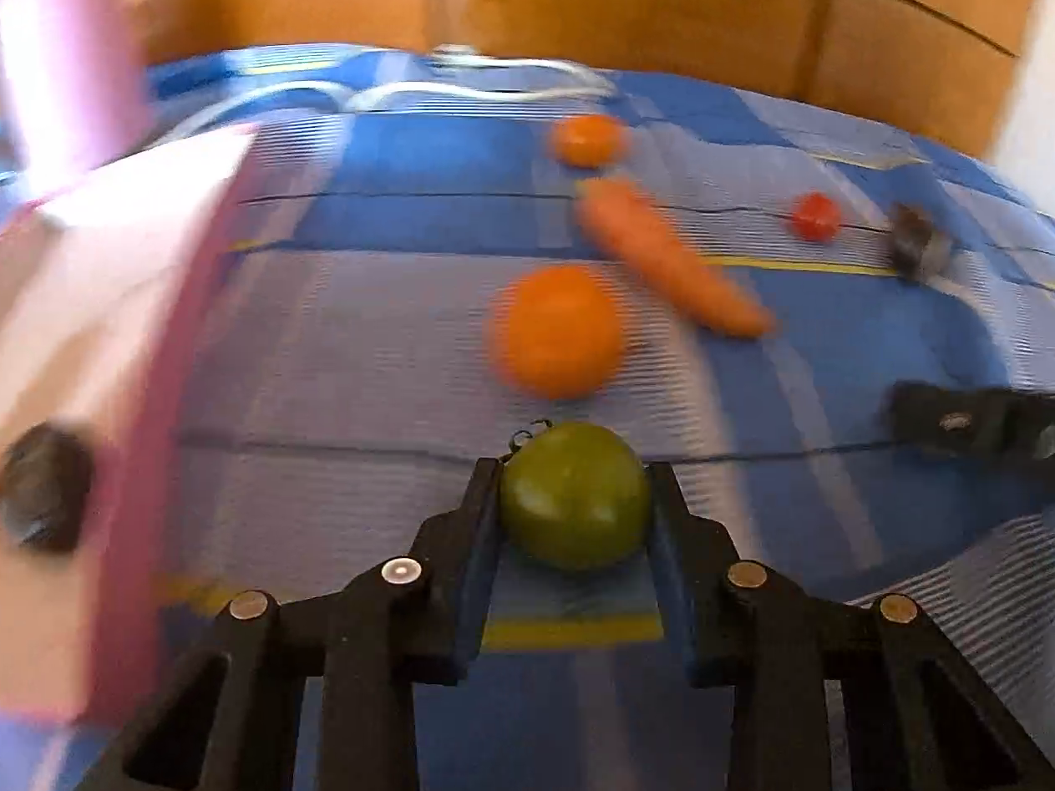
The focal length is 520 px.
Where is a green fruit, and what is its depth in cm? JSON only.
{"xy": [578, 495], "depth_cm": 9.9}
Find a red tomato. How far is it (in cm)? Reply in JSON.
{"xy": [816, 215], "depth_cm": 24.4}
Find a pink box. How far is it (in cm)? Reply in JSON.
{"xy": [159, 343], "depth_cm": 11.8}
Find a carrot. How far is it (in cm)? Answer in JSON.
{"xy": [672, 260], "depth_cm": 19.3}
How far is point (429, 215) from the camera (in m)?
0.234
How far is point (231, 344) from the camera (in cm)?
15.7
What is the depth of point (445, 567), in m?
0.081
